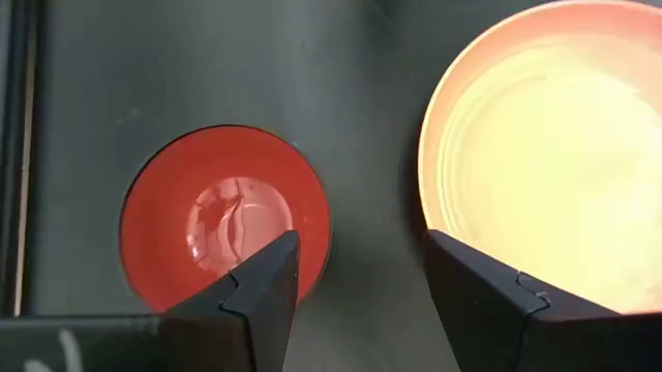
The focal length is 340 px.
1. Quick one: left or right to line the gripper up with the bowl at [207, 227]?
Left.
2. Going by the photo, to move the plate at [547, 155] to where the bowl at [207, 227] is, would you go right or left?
Left.
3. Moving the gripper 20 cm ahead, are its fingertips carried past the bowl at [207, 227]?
Yes.
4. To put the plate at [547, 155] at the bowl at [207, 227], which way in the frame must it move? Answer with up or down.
Down.
